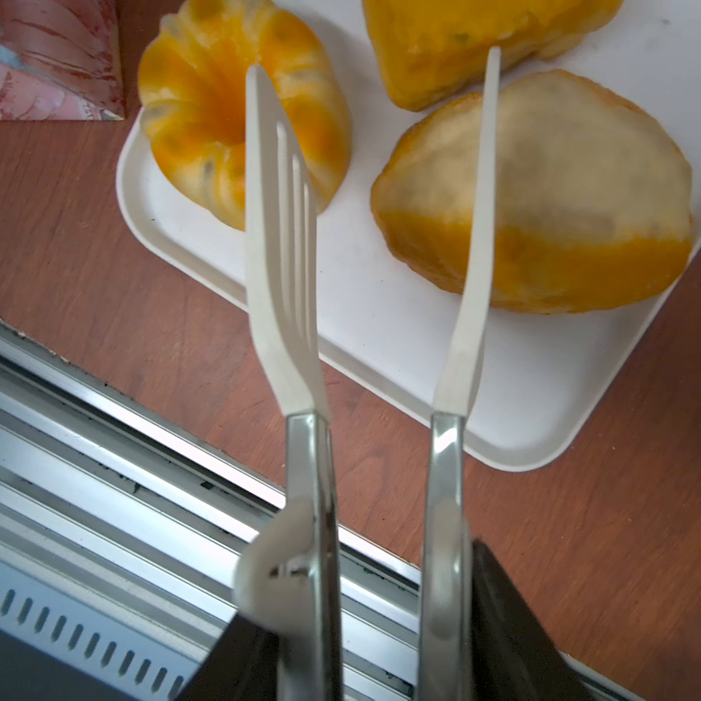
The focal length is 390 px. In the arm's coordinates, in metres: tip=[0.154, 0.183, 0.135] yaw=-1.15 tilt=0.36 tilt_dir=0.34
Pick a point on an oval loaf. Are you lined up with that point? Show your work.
Oval loaf: pixel (584, 200)
Spot straight below the gripper: (381, 414)
Error right in the image ≈ 0.074 m
Error up in the image ≈ 0.095 m
Image right, in the arm's axes = (cos(yaw), sin(yaw)) = (cos(-1.15), sin(-1.15)) = (0.408, -0.913)
Image up, in the arm's axes = (-sin(yaw), cos(yaw)) = (0.913, 0.408)
Move = error right × image right + error up × image up = 0.074 × (0.408, -0.913) + 0.095 × (0.913, 0.408) = (0.117, -0.029) m
Goal = tip + move = (0.154, 0.183) + (0.117, -0.029) = (0.271, 0.154) m
Distance to move = √(0.117² + (-0.029)²) = 0.121 m
Lined up (within 0.02 m)? 0.121 ≥ 0.02, so no
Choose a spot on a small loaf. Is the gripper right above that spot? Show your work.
Small loaf: pixel (450, 42)
Spot straight below the gripper: (381, 414)
Error right in the image ≈ 0.026 m
Error up in the image ≈ 0.154 m
Image right, in the arm's axes = (cos(yaw), sin(yaw)) = (cos(-1.15), sin(-1.15)) = (0.408, -0.913)
Image up, in the arm's axes = (-sin(yaw), cos(yaw)) = (0.913, 0.408)
Move = error right × image right + error up × image up = 0.026 × (0.408, -0.913) + 0.154 × (0.913, 0.408) = (0.151, 0.039) m
Goal = tip + move = (0.154, 0.183) + (0.151, 0.039) = (0.305, 0.222) m
Distance to move = √(0.151² + 0.039²) = 0.156 m
Lined up (within 0.02 m)? 0.156 ≥ 0.02, so no
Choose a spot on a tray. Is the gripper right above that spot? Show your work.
Tray: pixel (391, 316)
Spot straight below the gripper: (381, 414)
Error right in the image ≈ 0.005 m
Error up in the image ≈ 0.051 m
Image right, in the arm's axes = (cos(yaw), sin(yaw)) = (cos(-1.15), sin(-1.15)) = (0.408, -0.913)
Image up, in the arm's axes = (-sin(yaw), cos(yaw)) = (0.913, 0.408)
Move = error right × image right + error up × image up = 0.005 × (0.408, -0.913) + 0.051 × (0.913, 0.408) = (0.049, 0.016) m
Goal = tip + move = (0.154, 0.183) + (0.049, 0.016) = (0.203, 0.199) m
Distance to move = √(0.049² + 0.016²) = 0.052 m
Lined up (within 0.02 m)? 0.052 ≥ 0.02, so no
